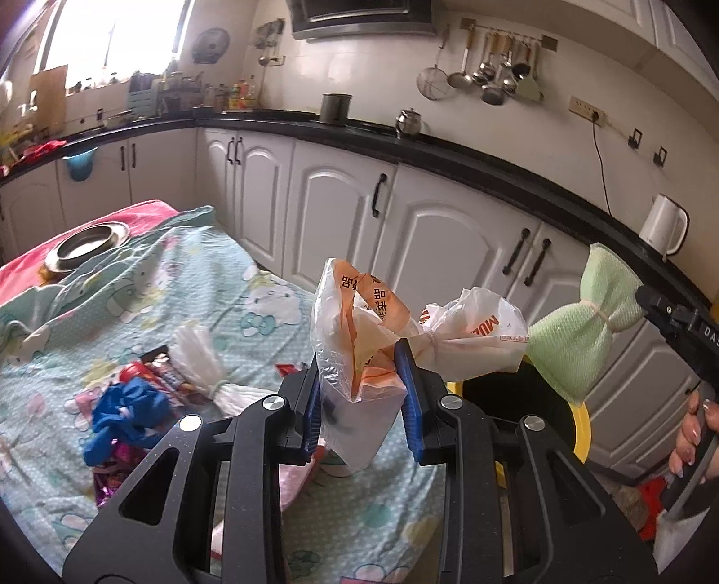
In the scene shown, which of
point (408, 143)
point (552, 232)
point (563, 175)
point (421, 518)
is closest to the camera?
point (421, 518)

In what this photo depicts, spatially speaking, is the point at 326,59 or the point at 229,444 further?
the point at 326,59

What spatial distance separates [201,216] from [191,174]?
116.0cm

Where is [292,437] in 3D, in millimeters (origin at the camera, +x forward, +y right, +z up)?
(68, -19, -43)

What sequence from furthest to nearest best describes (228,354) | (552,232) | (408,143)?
(408,143), (552,232), (228,354)

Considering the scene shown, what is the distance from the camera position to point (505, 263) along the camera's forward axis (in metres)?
0.616

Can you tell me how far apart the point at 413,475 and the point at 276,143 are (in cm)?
104.8

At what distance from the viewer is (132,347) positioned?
0.221 metres

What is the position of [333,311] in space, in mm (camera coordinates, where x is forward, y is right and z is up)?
(105, -10, -10)

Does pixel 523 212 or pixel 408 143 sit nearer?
pixel 523 212

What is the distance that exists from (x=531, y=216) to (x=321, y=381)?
635 mm

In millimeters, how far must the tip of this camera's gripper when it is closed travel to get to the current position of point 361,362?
32

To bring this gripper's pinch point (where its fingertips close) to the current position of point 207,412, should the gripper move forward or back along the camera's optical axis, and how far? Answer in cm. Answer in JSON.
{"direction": "forward", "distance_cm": 5.7}

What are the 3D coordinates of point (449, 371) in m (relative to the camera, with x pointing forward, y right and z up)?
(0.143, 0.050, -0.047)

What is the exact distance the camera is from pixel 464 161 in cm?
67.1

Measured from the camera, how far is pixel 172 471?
0.155ft

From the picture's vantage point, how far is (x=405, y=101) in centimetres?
108.8

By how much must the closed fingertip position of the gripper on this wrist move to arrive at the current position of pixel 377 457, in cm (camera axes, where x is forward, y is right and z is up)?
(6.9, 1.5, -10.8)

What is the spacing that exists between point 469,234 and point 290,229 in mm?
668

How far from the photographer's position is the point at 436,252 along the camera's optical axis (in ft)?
2.366

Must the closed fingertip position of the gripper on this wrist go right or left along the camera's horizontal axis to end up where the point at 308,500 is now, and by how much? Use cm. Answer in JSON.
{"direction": "left", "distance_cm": 3.7}

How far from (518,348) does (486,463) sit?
0.112 m

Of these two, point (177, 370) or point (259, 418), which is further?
point (177, 370)

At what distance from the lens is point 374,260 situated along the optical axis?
0.850 m

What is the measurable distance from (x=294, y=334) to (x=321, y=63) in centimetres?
163.5

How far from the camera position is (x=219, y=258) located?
1.246 feet

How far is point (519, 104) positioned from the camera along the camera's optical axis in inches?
32.02
